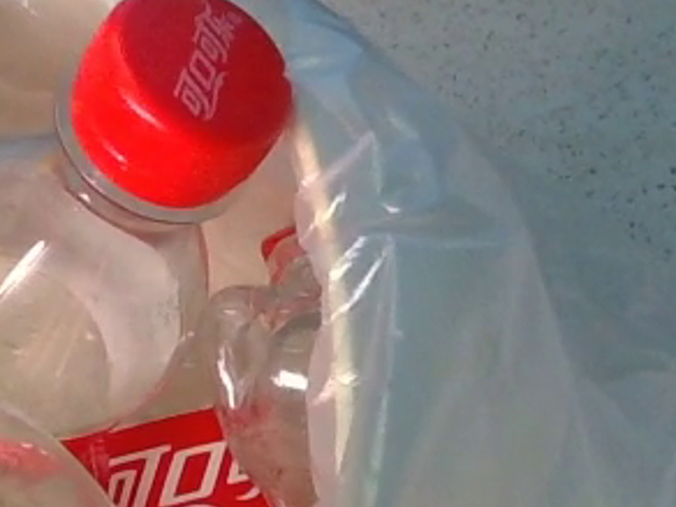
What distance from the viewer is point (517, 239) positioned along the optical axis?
119mm

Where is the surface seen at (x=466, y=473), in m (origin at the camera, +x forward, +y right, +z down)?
(0.105, 0.014, 0.025)

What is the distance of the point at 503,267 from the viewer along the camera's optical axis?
11.6 cm

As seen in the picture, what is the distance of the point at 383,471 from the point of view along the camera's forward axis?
0.10 meters

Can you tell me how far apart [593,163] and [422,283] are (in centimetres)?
35.8

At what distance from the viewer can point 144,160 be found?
128mm

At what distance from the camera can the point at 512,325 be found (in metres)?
0.11

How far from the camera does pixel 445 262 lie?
11.2 centimetres

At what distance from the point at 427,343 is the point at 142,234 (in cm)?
5.8

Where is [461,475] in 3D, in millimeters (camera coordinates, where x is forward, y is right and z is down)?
(105, 14, 25)

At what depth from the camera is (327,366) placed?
11.0 centimetres

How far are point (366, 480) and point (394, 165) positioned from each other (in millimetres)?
41

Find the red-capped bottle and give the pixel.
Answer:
(86, 299)

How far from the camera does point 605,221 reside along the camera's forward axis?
43.2 cm
